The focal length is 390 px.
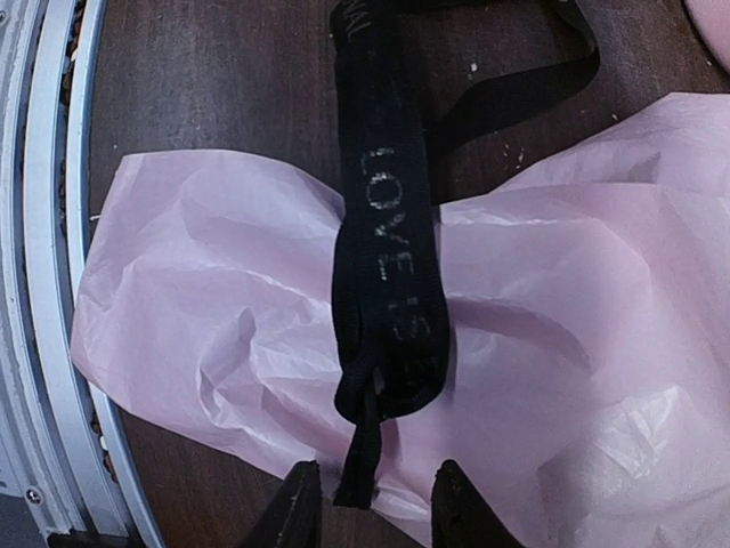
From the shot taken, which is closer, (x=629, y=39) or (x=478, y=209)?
(x=478, y=209)

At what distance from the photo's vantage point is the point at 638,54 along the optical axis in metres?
0.179

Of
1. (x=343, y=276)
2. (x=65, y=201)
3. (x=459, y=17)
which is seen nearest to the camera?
(x=343, y=276)

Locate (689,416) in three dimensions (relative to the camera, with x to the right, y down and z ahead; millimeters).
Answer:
(107, 49, 93)

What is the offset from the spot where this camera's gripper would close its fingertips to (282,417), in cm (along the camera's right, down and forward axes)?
(-2.7, -1.2, 1.3)

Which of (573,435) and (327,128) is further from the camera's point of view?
(327,128)

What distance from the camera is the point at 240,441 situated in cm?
10.6

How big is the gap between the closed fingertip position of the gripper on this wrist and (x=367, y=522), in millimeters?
103

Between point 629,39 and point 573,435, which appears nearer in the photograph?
point 573,435

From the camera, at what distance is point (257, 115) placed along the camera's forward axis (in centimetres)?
15.1

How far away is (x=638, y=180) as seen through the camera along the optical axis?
0.111 meters

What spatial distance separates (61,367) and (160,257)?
0.323 feet

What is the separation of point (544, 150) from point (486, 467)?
0.145m

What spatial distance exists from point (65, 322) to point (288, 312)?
0.122 m

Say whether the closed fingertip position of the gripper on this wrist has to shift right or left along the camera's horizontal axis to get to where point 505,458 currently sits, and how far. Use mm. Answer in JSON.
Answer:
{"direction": "right", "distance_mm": 43}

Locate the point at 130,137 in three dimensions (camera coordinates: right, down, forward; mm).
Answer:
(-107, -60, 143)

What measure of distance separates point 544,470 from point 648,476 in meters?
0.039

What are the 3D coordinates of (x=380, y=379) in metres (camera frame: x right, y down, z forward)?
(0.002, 0.027, 0.095)

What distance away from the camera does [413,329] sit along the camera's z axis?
0.301 feet

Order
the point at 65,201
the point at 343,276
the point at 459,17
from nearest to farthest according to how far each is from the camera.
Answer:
the point at 343,276
the point at 65,201
the point at 459,17

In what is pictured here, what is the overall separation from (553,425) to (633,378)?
31mm

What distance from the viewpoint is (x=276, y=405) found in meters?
0.107

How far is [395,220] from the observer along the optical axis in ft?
0.305

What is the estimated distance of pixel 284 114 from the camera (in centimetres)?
15.3

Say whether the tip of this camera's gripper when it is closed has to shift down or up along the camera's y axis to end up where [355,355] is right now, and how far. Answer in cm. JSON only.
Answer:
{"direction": "up", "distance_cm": 3.4}

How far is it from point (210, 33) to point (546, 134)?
6.64 inches

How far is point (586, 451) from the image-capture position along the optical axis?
10.8cm
